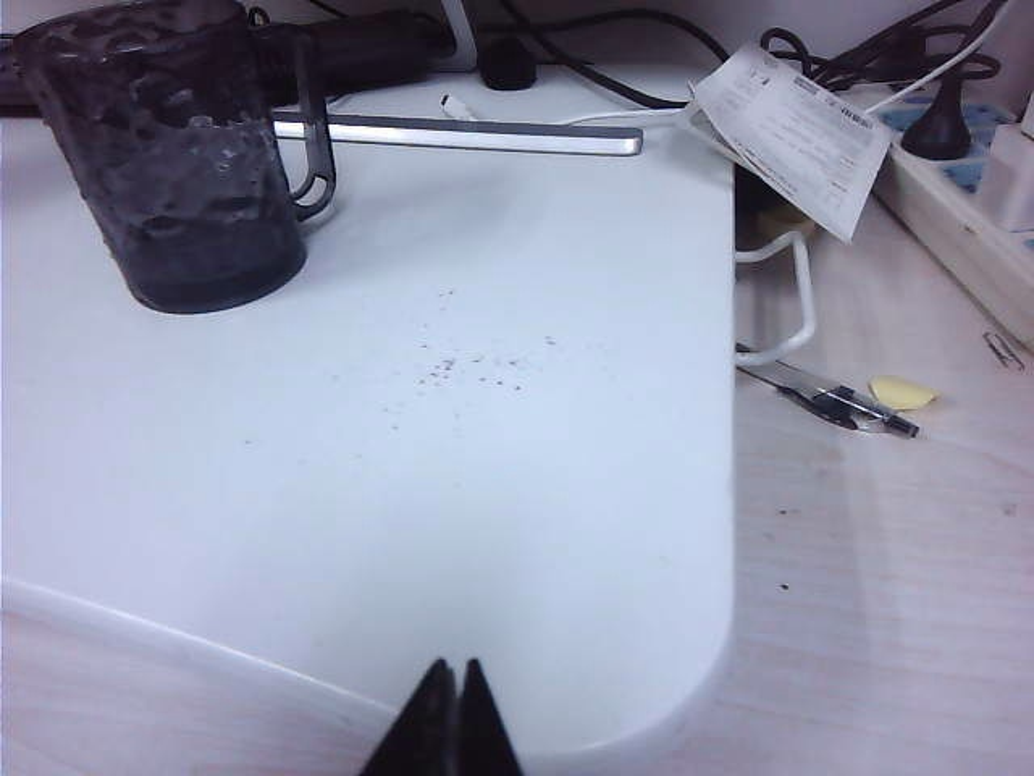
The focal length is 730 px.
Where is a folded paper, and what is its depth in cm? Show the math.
Location: (795, 133)
Edge pixels: (712, 74), (871, 188)
Span in pixels = √((871 - 712)² + (188 - 74)²) = 196 px
Actual span ≈ 10.5 cm
Distance = focal length · actual span / span in pixels = 730 · 10.5 / 196 = 39.1 cm
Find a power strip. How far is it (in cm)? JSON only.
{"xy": [970, 204], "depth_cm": 37.9}
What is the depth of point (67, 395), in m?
0.25
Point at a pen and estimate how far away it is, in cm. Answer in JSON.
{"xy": [832, 398], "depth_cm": 31.8}
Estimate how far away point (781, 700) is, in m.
0.22
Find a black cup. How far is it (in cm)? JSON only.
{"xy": [180, 154], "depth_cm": 25.8}
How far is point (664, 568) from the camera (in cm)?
18.8
